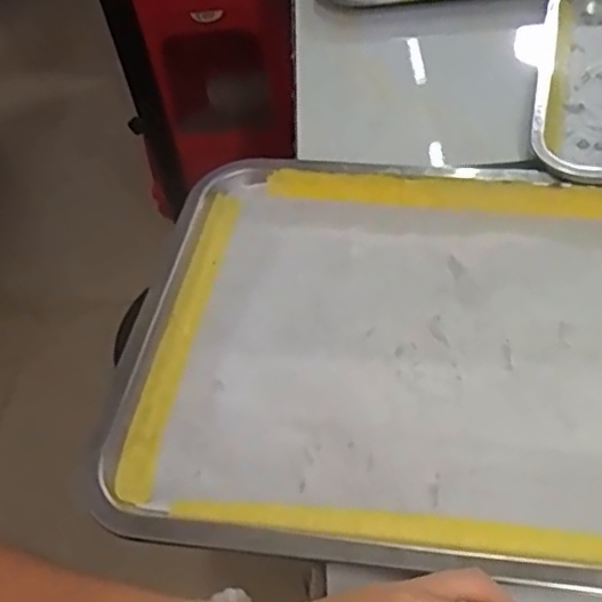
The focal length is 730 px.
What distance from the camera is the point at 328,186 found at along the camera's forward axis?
490 mm

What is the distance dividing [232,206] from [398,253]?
0.409 ft

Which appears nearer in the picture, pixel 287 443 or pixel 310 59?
pixel 287 443

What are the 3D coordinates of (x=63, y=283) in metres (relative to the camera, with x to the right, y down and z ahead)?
(-0.526, -0.040, 1.689)

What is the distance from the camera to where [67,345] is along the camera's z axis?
165.0cm

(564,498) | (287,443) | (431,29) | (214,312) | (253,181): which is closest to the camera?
(564,498)

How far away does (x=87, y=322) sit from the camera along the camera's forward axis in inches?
65.04

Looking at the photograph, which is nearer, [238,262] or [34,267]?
[238,262]

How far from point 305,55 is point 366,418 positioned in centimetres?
39.0

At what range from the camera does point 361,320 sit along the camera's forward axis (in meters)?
0.423

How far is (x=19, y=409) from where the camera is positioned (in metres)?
1.633

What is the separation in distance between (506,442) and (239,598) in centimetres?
15.0

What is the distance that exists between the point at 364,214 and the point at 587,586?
26.0 cm

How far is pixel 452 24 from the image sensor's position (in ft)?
2.029

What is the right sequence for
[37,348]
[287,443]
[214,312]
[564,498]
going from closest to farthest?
[564,498], [287,443], [214,312], [37,348]

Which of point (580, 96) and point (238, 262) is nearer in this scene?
point (238, 262)

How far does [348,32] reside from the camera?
0.643 meters

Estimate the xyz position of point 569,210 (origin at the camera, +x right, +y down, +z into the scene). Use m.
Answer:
(0.173, -0.058, 0.452)

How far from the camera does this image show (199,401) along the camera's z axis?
1.336 ft

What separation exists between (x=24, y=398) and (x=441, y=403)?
4.672ft

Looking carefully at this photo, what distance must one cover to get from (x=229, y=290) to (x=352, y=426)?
0.421 feet

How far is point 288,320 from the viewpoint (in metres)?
0.432

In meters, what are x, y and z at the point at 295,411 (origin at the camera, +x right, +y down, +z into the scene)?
(-0.002, 0.059, 0.395)
